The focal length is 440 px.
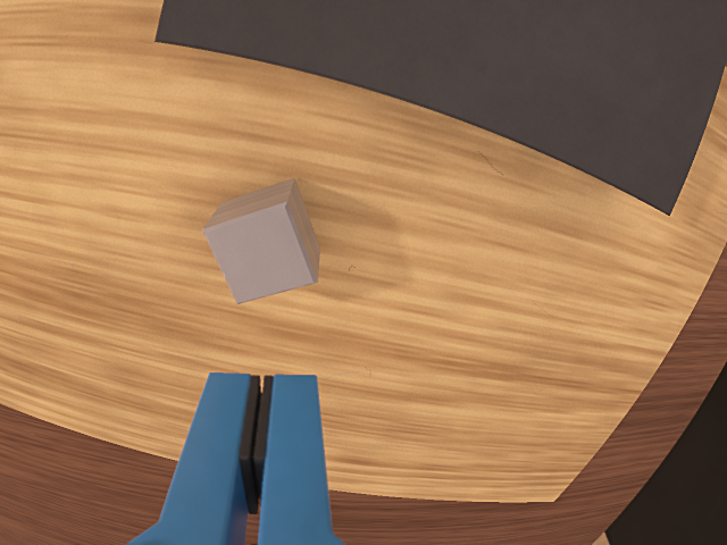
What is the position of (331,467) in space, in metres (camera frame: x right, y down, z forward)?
(-0.016, 0.107, 0.225)

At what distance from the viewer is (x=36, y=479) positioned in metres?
0.24

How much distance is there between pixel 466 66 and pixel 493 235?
0.08m

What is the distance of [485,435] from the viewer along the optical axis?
21.9 centimetres

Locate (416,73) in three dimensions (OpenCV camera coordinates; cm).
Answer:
(1.5, -5.1, 10.5)

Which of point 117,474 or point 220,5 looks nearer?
point 220,5

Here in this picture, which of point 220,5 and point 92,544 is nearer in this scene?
point 220,5

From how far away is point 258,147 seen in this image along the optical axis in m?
0.14

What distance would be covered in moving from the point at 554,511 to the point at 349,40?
327 millimetres

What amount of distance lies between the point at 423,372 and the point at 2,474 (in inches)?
13.31

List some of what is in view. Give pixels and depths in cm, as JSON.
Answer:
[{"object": "block", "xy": [265, 242], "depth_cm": 13.1}]

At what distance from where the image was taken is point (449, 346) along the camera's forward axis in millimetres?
189

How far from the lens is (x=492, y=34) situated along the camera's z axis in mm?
101

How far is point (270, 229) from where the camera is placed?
0.423ft

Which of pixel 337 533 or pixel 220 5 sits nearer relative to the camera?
pixel 220 5

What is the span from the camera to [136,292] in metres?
0.17

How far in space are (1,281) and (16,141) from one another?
74mm

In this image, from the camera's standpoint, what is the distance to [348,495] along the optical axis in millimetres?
242
